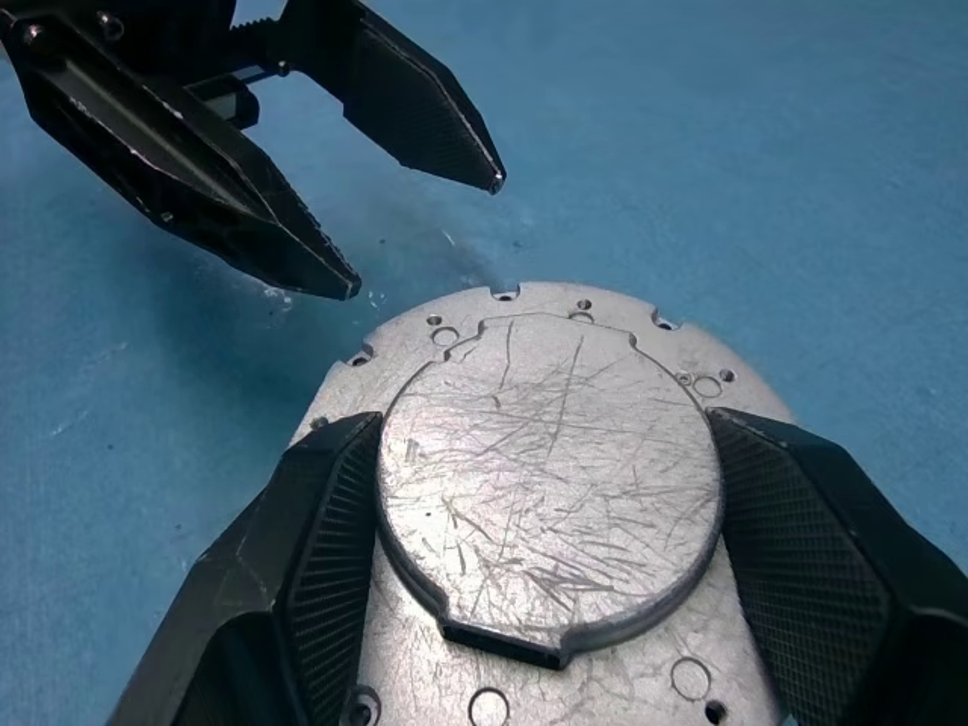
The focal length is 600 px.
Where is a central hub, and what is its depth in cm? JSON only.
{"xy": [552, 495], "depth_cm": 9.1}
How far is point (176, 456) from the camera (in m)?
0.15
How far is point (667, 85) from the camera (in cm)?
26.2
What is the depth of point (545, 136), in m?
0.24
